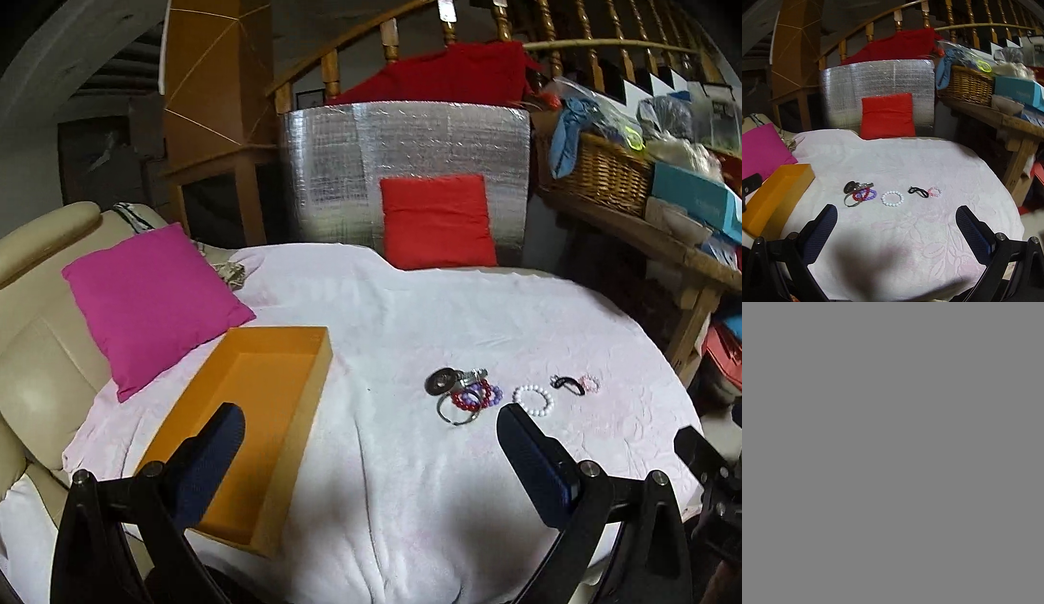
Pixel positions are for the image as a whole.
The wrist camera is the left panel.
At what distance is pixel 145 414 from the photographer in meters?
0.39

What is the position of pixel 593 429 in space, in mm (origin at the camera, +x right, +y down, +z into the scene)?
(327, 179, 310)

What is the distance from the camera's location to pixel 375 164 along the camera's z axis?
42.11 inches

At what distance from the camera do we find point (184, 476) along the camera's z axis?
5.9cm

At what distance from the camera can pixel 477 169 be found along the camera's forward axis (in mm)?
1032

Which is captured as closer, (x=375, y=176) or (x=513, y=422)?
(x=513, y=422)

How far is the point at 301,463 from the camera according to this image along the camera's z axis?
0.32 m

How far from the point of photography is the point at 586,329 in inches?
20.96

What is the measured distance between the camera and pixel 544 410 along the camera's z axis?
1.181ft

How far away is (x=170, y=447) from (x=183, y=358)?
0.28 m

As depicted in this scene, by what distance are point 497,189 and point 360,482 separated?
1.13 meters

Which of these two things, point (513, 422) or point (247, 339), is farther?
point (247, 339)

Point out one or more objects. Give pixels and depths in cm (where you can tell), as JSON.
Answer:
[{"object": "open orange box", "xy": [254, 423], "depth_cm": 37.7}, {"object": "red cushion", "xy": [437, 221], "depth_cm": 100.0}, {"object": "beige sofa", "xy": [27, 356]}, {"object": "black hair tie", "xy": [570, 385]}, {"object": "white bead bracelet", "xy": [533, 400]}, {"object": "silver foil panel", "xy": [408, 149], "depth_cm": 102.7}]

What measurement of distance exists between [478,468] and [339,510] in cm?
17.1

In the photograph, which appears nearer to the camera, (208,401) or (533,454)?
(533,454)

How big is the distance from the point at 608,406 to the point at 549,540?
0.26 metres

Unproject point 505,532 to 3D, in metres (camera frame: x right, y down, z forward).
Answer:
(0.145, 0.241, 0.220)

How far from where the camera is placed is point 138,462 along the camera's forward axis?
0.992 ft
